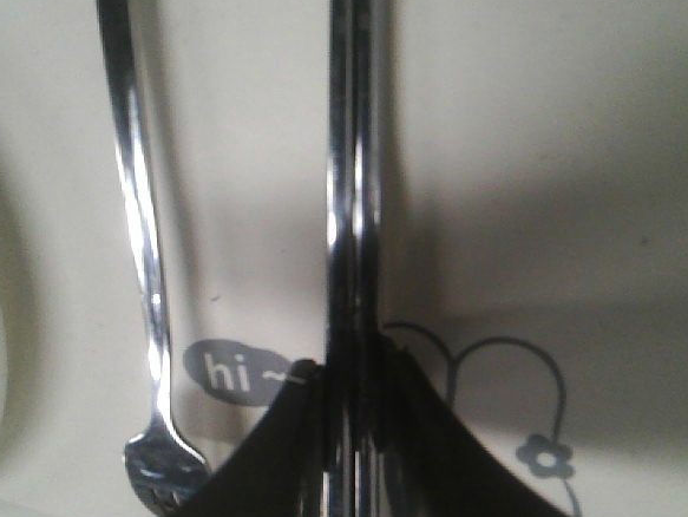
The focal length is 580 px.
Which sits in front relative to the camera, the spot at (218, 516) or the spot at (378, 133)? spot at (218, 516)
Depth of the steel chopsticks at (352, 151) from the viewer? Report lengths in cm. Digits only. 11.6
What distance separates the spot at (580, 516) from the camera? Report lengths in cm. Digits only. 12.9
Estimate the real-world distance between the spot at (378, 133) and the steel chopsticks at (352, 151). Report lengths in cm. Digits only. 0.6
